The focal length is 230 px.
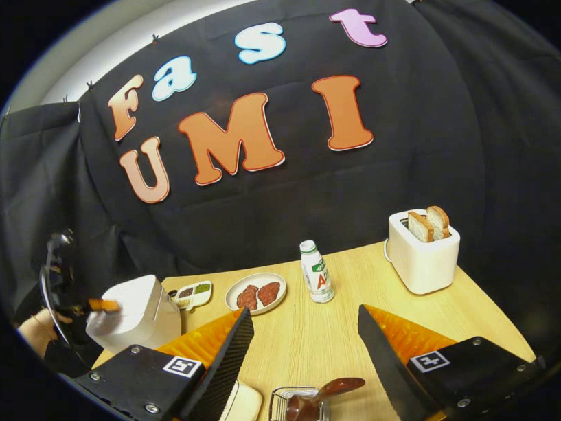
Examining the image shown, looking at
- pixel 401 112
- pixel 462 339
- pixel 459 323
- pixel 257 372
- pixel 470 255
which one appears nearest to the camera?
pixel 462 339

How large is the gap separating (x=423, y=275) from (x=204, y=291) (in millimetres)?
697

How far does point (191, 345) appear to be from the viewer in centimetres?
9.0

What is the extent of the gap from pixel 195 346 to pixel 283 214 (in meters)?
0.727

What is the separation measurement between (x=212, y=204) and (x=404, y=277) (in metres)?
0.726

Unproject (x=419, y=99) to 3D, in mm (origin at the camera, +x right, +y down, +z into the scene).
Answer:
(471, -445, 561)

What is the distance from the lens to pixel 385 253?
0.607m

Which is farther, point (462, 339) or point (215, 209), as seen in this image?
point (215, 209)

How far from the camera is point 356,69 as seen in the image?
571 millimetres

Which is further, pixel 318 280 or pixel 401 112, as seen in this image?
pixel 401 112

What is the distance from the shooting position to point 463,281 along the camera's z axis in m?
0.358

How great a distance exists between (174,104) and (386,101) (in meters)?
0.795

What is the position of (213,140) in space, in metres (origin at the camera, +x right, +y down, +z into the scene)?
(-0.250, -0.291, 0.750)

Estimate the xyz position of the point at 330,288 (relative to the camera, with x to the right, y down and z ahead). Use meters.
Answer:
(0.120, 0.217, 0.501)

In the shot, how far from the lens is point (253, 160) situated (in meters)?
0.755

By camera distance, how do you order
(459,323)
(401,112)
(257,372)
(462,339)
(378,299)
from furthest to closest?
(401,112)
(378,299)
(257,372)
(459,323)
(462,339)

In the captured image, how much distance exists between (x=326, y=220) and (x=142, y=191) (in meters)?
0.829

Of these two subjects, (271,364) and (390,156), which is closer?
(271,364)

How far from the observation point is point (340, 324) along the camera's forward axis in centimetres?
41.1

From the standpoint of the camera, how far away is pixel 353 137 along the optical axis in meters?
0.662

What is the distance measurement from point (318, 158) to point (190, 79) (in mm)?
632

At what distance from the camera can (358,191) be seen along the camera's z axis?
2.380ft

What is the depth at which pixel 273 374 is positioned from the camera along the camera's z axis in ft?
1.043
